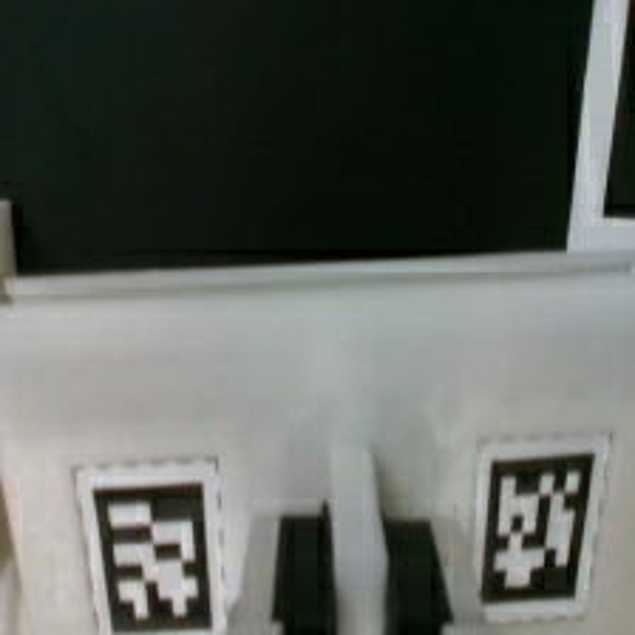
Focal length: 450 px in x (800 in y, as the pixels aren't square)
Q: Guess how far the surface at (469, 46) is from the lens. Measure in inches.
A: 5.3
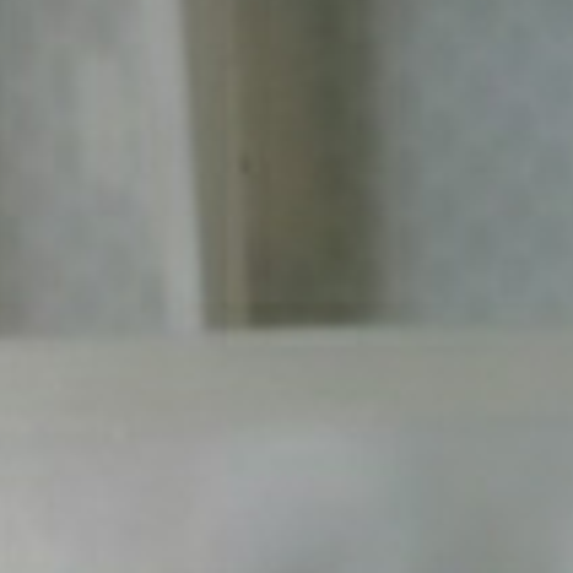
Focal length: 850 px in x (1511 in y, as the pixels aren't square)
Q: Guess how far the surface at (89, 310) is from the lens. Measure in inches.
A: 5.3
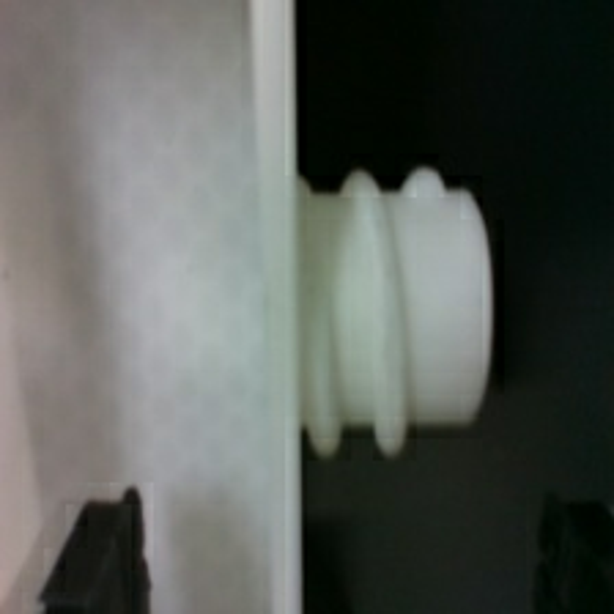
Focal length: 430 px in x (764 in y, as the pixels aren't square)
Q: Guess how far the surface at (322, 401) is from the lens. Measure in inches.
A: 2.2
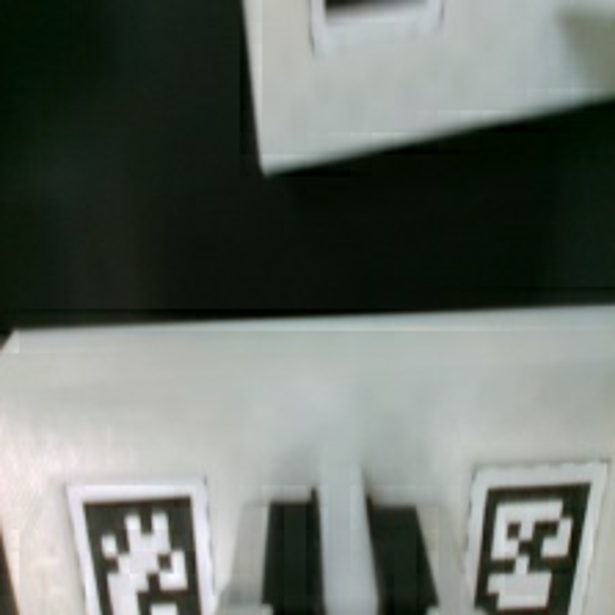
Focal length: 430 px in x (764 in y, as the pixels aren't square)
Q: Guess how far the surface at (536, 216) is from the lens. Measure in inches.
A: 4.1
